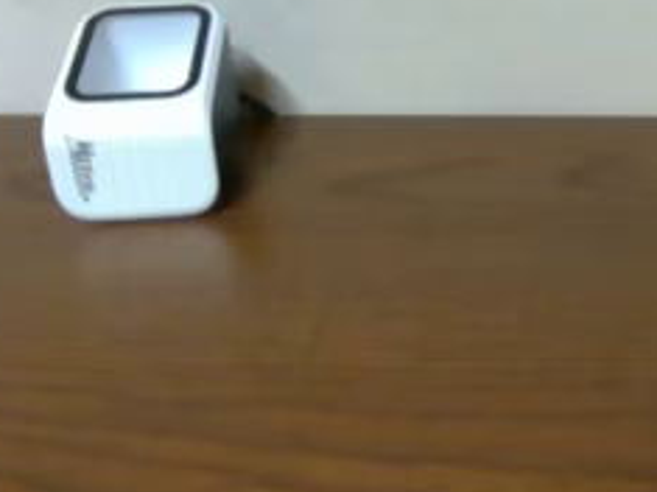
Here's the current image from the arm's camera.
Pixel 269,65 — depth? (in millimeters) It's roughly 621 mm from the lens.
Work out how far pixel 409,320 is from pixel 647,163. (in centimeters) About 20.1 cm, straight-line.
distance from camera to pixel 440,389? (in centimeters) The camera is 37.1 cm from pixel 440,389.
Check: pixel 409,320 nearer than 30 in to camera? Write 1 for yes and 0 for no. 1
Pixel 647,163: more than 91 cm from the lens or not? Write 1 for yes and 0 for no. 0
